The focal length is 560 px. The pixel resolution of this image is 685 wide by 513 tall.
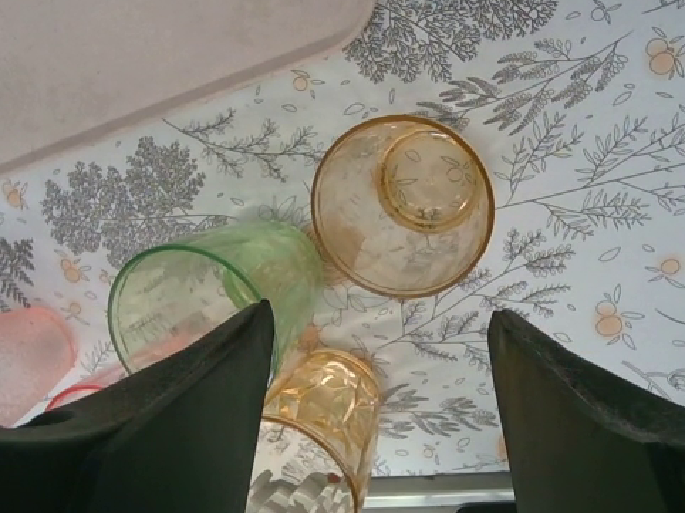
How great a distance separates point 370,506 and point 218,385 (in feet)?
0.978

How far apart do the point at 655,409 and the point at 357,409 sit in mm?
220

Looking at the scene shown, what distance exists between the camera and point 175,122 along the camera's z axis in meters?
0.323

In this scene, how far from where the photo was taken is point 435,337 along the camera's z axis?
314 millimetres

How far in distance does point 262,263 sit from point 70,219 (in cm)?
18.0

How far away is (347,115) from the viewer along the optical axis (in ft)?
0.955

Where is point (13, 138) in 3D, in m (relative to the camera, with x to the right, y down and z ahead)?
(-0.201, -0.073, 0.356)

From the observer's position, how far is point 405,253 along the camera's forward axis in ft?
0.883

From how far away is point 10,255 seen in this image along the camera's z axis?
390mm

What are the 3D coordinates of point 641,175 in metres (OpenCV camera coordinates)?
(0.143, -0.039, 0.256)

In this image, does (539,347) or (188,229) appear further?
(188,229)

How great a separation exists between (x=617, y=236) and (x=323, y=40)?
0.177 meters

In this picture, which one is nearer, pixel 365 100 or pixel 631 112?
pixel 631 112

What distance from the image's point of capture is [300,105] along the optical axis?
298 mm

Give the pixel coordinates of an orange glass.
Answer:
[401, 206]

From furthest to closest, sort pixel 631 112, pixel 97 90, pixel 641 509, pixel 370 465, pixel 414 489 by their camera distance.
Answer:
1. pixel 414 489
2. pixel 97 90
3. pixel 370 465
4. pixel 631 112
5. pixel 641 509

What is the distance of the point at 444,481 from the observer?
1.120 ft

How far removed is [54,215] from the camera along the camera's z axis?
0.368 metres
